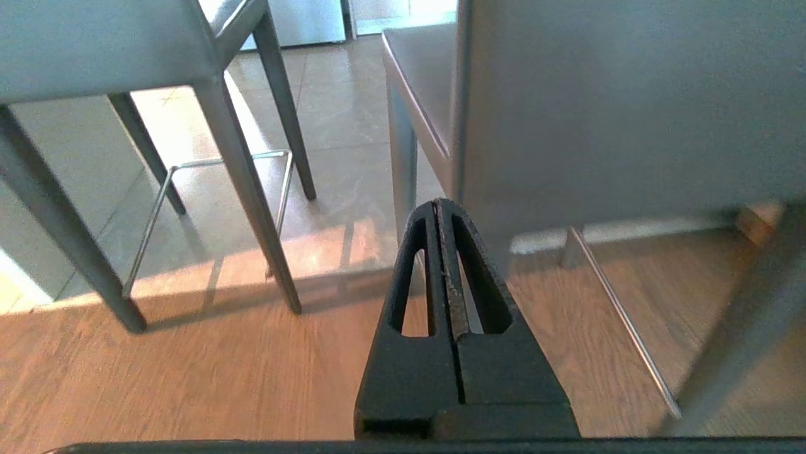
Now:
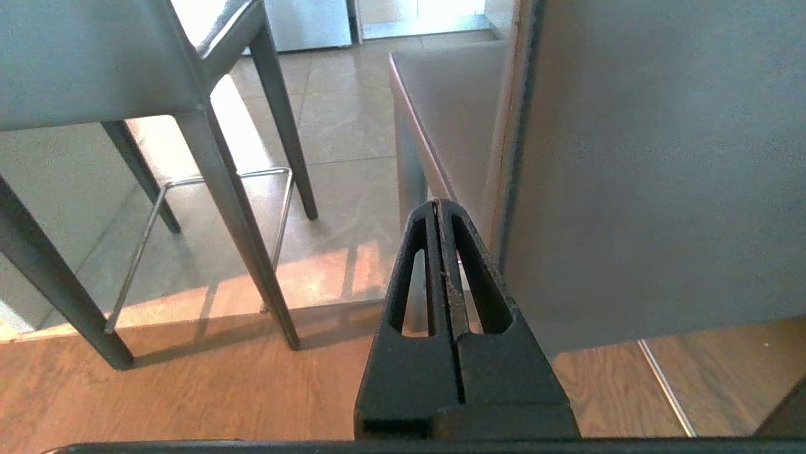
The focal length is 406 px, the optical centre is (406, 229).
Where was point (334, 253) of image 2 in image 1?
[332, 230]
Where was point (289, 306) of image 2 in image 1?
[292, 274]
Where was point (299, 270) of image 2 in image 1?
[299, 245]
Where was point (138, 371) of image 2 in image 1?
[152, 334]
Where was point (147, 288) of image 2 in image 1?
[156, 263]
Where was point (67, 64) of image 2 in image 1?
[103, 38]
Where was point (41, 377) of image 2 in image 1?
[62, 341]
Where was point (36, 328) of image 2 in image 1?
[54, 299]
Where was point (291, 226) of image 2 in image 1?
[291, 206]
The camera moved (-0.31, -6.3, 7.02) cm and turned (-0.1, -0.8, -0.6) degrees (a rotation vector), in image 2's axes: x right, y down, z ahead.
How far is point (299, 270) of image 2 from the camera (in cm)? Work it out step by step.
In image 1: (299, 245)
Lens distortion: small
Corrected for the turn = (299, 245) rotated by (0.1, 0.8, 0.6) degrees = (305, 243)
Parallax in y = 243 − 270 = -27 px
Pixels from centre = 243 − 229 = 14 px
Depth = (focal length × move down − pixels from centre × move ahead) / parallax = (406 × (-6.3) − 14 × 7.02) / (-27) = (-2557.8 − 98.28) / (-27) = -2656.08 / (-27) = 98.4 cm
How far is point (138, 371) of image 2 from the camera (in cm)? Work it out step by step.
In image 1: (152, 334)
Lens distortion: small
Corrected for the turn = (152, 334) rotated by (0.1, 0.8, 0.6) degrees = (159, 330)
Parallax in y = 330 − 371 = -41 px
Pixels from centre = 330 − 229 = 101 px
Depth = (focal length × move down − pixels from centre × move ahead) / parallax = (406 × (-6.3) − 101 × 7.02) / (-41) = (-2557.8 − 709.02) / (-41) = -3266.82 / (-41) = 79.7 cm
